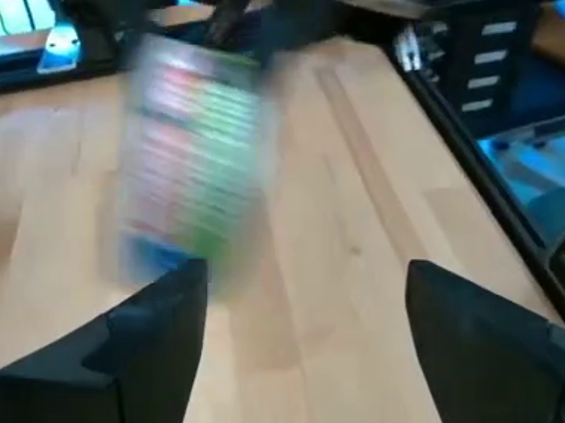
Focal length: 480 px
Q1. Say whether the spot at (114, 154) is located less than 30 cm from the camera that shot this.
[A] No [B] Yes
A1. A

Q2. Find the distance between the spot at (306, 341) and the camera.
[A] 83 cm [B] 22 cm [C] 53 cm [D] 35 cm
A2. D

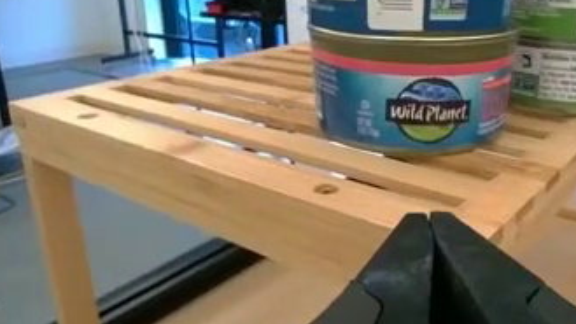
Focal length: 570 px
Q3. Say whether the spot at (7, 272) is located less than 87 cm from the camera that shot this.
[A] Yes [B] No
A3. B

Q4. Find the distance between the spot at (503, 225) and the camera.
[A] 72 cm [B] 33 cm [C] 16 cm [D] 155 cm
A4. C

